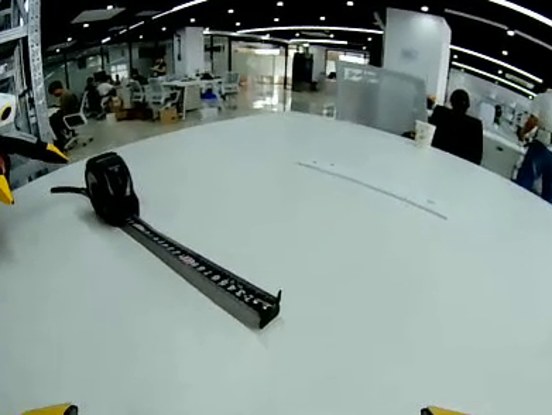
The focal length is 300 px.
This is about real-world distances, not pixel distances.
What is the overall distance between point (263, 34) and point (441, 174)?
6.56 metres

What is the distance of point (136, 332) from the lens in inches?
7.84

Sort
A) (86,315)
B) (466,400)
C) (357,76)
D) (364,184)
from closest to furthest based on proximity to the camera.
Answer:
(466,400) → (86,315) → (364,184) → (357,76)

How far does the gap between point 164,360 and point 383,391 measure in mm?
159

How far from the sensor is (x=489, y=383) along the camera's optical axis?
0.17 m

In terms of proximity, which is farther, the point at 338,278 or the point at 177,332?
the point at 338,278

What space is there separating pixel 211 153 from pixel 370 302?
1.457ft

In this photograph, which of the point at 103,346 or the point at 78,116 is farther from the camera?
the point at 78,116

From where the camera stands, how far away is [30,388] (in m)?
0.13

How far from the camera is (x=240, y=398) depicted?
0.528 feet

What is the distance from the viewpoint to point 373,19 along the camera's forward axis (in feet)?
15.92

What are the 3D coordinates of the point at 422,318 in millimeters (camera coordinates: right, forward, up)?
(136, 234, -94)

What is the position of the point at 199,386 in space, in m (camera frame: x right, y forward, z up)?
(-0.049, 0.166, -0.117)

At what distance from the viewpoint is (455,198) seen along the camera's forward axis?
0.50m

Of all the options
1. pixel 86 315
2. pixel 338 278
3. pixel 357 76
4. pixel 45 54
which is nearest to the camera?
pixel 86 315

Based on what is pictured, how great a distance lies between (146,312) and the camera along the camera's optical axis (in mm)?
218

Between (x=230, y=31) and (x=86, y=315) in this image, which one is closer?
(x=86, y=315)

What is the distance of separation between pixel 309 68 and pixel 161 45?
322.9 centimetres

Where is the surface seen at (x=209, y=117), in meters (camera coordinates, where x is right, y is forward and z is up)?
(-0.951, 4.243, 1.361)

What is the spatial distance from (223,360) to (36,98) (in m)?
1.14

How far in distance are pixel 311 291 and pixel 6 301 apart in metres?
0.31

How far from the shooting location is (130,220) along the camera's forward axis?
333mm

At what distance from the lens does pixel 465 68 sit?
480.6 centimetres
